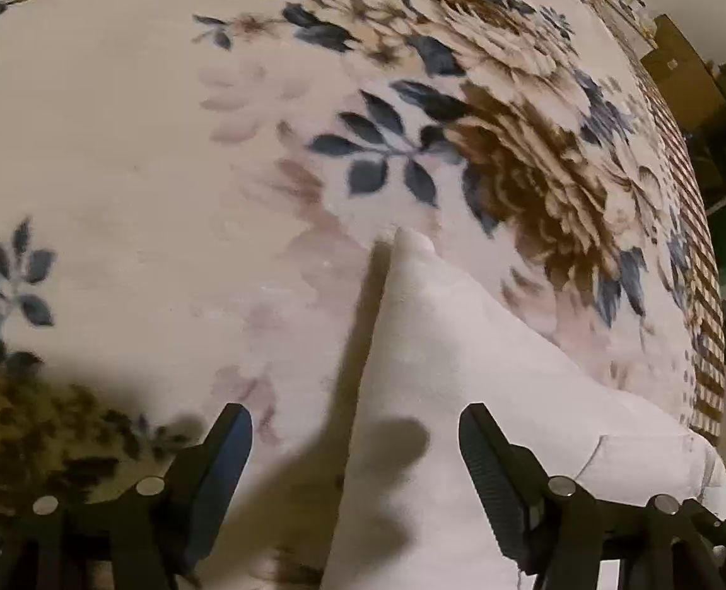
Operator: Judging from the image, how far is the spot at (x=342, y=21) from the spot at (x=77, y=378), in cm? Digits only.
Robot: 27.1
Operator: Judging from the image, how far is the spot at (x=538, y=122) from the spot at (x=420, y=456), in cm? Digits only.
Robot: 26.3
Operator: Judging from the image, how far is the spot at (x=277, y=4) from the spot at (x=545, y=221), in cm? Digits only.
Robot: 23.7
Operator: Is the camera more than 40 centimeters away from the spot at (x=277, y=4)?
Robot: No
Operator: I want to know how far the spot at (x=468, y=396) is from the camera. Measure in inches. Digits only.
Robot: 6.3
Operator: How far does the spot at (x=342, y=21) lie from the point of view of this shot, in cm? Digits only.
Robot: 22.4
